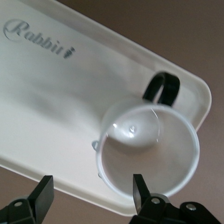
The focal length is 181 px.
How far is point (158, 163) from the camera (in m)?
0.21
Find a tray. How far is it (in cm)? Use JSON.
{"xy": [24, 93], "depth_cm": 23.3}
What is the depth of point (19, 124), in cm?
24.3
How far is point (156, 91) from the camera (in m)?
0.19
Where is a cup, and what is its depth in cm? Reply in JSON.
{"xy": [148, 150], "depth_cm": 24.4}
